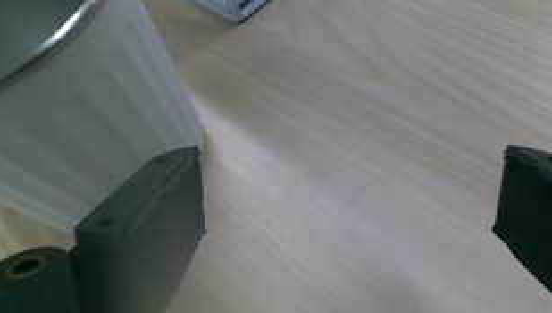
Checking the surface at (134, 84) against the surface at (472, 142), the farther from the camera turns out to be the surface at (472, 142).
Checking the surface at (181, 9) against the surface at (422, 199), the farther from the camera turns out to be the surface at (181, 9).
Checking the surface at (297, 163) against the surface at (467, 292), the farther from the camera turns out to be the surface at (297, 163).
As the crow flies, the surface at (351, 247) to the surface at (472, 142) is 7.8 cm.
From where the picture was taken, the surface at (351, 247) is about 16.3 cm away.
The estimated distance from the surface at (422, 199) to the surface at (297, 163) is 5.9 cm.
